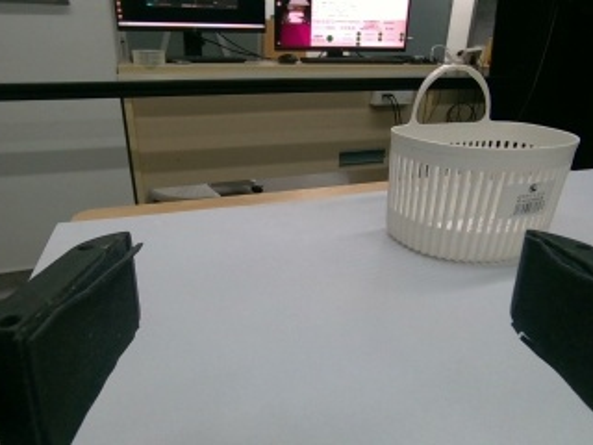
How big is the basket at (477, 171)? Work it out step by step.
True size ≈ 15.5 cm
Edge pixels: (393, 127), (545, 227)
Size in the image = √((545 − 393)² + (227 − 127)²) = 182 px
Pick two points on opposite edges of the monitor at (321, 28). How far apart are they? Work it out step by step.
True size ≈ 59.1 cm
Edge pixels: (275, 28), (406, 28)
Size in the image = 406 − 275 = 131 px
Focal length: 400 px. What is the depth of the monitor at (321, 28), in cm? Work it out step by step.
Distance = focal length × true size ÷ size in the image = 400 × 59.1 ÷ 131 = 180.5 cm
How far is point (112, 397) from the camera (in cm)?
20.9
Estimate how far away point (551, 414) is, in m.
0.199
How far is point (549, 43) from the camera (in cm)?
116.9
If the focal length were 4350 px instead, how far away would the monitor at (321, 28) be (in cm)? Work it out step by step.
Distance = focal length × true size ÷ size in the image = 4350 × 59.1 ÷ 131 = 1962.5 cm
